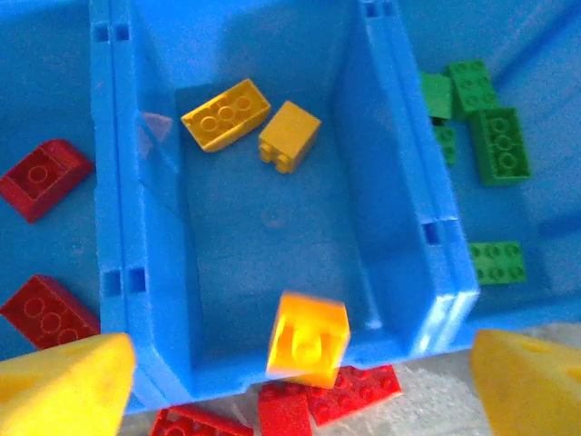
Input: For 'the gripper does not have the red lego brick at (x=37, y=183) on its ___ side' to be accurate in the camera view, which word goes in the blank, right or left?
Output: Right.
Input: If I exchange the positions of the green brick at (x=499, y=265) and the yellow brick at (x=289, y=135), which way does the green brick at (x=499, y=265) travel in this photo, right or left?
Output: Left.
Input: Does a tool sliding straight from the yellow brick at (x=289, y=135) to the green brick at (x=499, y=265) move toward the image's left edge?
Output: No.
